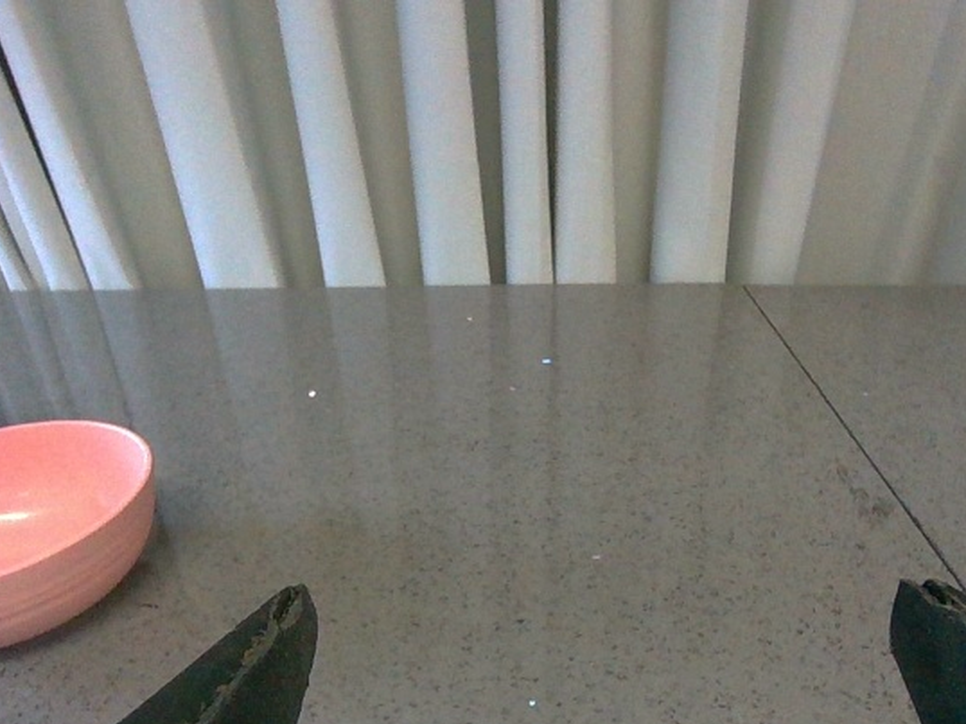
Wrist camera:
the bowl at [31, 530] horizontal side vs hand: Left.
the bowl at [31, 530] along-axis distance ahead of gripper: 21.6 centimeters.
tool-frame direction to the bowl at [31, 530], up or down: Down.
